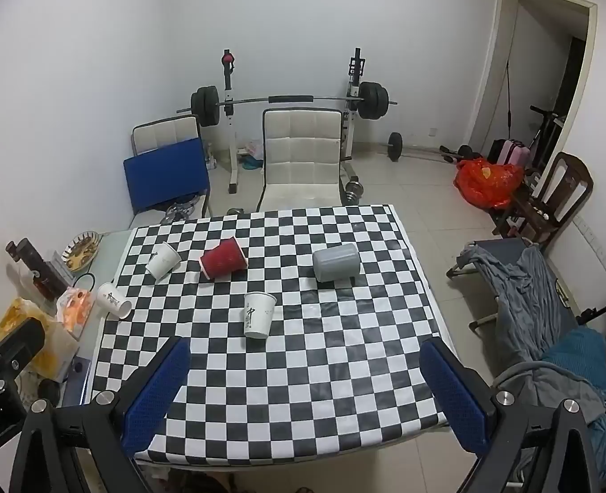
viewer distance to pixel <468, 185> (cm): 218.9
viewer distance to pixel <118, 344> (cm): 55.6
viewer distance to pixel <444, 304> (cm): 150.6
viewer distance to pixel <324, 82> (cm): 213.8
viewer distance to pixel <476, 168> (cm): 206.7
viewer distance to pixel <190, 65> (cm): 179.8
